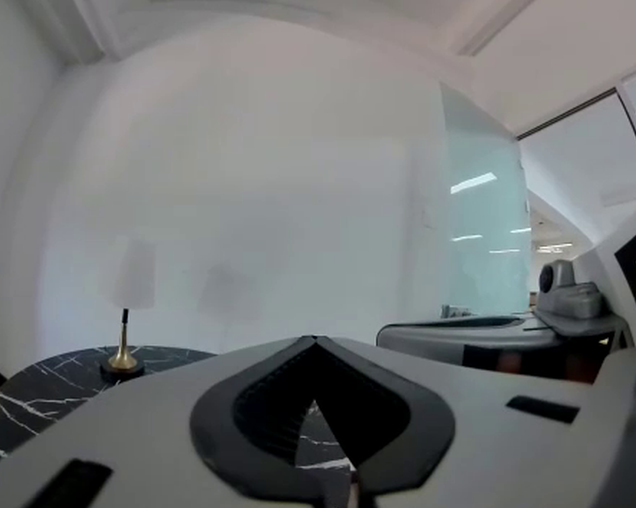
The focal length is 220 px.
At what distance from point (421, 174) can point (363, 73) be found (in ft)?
2.216

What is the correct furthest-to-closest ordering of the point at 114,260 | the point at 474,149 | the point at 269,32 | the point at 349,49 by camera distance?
the point at 474,149 > the point at 349,49 > the point at 269,32 > the point at 114,260

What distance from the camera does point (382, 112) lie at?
0.991m

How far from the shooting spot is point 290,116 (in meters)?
0.876

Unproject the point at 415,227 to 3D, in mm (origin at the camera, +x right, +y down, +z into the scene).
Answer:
(475, -123, 998)

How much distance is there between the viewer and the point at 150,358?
589mm

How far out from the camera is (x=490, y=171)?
1.164m

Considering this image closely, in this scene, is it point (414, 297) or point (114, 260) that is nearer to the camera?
point (114, 260)

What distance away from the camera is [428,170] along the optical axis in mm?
1038

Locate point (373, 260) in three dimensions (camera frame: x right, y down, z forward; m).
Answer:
(0.245, 0.030, 0.938)

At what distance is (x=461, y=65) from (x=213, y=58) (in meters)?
2.203

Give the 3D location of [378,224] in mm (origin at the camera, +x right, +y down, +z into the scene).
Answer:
(272, -130, 951)

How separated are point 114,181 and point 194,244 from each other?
48.4 cm

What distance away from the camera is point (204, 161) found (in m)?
0.784

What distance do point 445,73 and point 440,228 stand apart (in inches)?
60.13

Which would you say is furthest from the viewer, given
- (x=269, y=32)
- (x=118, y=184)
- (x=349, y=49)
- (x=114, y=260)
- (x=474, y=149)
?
(x=474, y=149)

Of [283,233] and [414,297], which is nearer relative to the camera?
[283,233]

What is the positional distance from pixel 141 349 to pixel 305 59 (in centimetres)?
154.1

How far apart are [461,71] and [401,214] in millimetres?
1845

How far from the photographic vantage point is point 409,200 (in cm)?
99.8

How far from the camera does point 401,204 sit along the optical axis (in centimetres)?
98.4

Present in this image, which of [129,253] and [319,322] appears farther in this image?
[319,322]

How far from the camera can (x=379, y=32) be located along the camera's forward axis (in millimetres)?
1203
